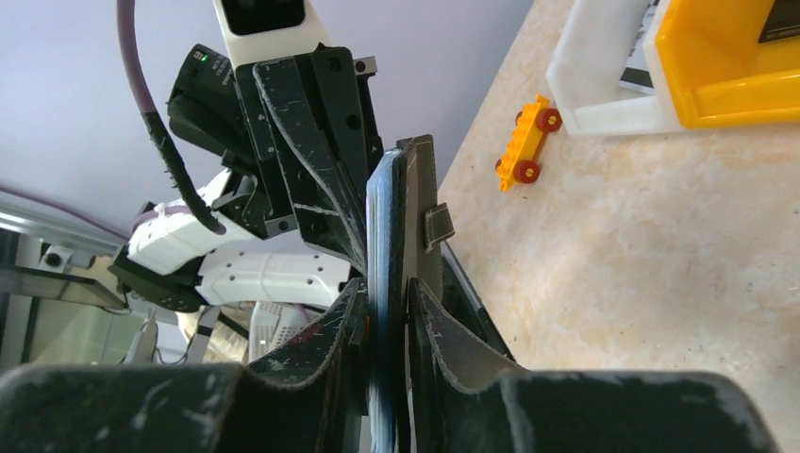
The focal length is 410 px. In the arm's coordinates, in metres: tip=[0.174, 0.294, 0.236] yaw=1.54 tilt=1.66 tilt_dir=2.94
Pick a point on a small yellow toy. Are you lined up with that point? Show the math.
Small yellow toy: pixel (518, 169)
Spot straight below the gripper: (763, 419)
Gap right in the image ≈ -0.053 m
Gap up in the image ≈ 0.310 m
Image right, in the arm's axes = (cos(yaw), sin(yaw)) = (cos(1.54), sin(1.54)) = (0.031, 1.000)
Image up, in the arm's axes = (-sin(yaw), cos(yaw)) = (-1.000, 0.031)
Move = gap right × image right + gap up × image up = -0.053 × (0.031, 1.000) + 0.310 × (-1.000, 0.031) = (-0.312, -0.043) m
Target = tip + move = (0.174, 0.294) + (-0.312, -0.043) = (-0.138, 0.251) m
Length of the move = √((-0.312)² + (-0.043)²) = 0.315 m
Lined up (within 0.02 m)? 0.315 ≥ 0.02, so no
